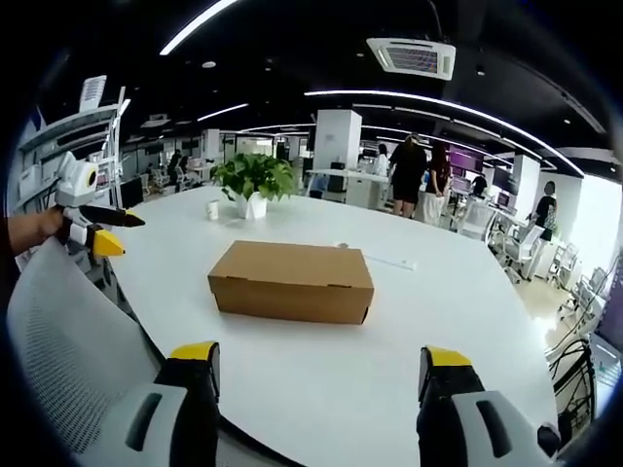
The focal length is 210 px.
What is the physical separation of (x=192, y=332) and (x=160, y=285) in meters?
0.21

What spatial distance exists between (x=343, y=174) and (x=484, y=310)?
3.37 m

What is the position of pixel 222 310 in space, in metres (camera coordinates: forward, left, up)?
(0.374, 0.197, -0.124)

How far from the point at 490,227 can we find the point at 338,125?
4.79 meters

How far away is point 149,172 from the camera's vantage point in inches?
164.98

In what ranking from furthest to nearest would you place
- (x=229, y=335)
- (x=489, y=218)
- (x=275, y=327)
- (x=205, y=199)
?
(x=489, y=218), (x=205, y=199), (x=275, y=327), (x=229, y=335)

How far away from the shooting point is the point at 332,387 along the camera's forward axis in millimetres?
254

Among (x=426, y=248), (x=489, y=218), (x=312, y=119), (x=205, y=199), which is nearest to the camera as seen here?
(x=426, y=248)

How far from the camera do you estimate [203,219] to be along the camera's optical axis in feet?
2.87

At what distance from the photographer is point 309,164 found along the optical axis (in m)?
5.68

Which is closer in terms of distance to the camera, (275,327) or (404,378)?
(404,378)

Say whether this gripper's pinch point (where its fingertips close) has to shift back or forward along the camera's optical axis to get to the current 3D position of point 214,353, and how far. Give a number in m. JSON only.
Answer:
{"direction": "back", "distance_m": 0.040}

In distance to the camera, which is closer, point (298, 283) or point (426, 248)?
point (298, 283)

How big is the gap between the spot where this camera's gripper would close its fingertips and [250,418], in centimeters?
20.8

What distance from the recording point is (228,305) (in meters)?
0.37

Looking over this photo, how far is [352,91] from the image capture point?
337.2 centimetres

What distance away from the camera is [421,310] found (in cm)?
42.0

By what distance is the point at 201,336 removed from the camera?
309 mm

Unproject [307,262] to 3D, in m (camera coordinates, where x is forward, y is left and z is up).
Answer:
(0.404, 0.023, -0.024)

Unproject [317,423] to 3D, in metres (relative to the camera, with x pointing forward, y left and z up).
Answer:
(0.200, 0.002, -0.228)

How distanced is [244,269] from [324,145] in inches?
231.55

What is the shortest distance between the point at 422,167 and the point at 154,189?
590.5 cm

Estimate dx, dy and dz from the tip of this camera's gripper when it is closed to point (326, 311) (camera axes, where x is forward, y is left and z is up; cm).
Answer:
(23.7, -0.3, -5.7)

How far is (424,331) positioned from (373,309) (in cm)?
12.4

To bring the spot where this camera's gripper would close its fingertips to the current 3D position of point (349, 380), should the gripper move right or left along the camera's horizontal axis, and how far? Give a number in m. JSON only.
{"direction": "right", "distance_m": 0.036}

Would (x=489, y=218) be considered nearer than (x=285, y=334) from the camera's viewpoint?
No

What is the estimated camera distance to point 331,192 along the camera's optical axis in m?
4.50
